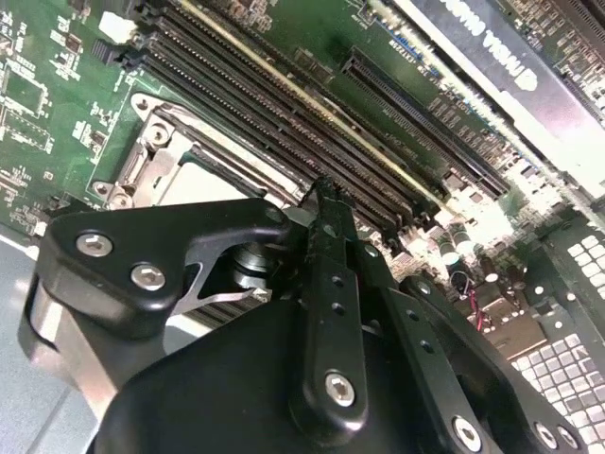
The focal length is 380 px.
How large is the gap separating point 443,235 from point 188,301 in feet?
0.45

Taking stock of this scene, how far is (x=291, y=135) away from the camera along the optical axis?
161 millimetres

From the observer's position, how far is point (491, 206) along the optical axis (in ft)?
0.58

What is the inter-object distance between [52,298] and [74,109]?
0.423 feet

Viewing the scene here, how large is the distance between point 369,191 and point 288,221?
71mm

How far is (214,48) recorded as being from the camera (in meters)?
0.14

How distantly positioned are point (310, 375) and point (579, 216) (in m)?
0.17

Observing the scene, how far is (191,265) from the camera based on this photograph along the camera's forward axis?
93 millimetres

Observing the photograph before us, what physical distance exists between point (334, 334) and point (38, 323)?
2.33 inches

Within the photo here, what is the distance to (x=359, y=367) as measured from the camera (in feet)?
0.23

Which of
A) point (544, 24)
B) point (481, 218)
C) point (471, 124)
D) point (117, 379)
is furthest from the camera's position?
point (481, 218)

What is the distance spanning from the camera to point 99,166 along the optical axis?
0.18 m

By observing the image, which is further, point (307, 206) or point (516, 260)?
point (516, 260)

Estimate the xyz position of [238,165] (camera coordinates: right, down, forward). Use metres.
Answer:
(-0.029, -0.027, 0.174)

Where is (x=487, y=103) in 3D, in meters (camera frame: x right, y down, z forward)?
(0.041, -0.027, 0.082)

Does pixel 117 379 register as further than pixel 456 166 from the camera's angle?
No

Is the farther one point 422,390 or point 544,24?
point 544,24

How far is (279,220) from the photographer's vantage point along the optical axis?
110 millimetres

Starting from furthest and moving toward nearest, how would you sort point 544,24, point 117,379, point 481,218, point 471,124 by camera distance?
1. point 481,218
2. point 471,124
3. point 544,24
4. point 117,379

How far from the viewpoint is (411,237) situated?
6.72 inches

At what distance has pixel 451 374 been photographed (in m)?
0.08

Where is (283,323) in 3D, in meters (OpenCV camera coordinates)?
(-0.004, 0.021, 0.080)

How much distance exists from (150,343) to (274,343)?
2.3cm
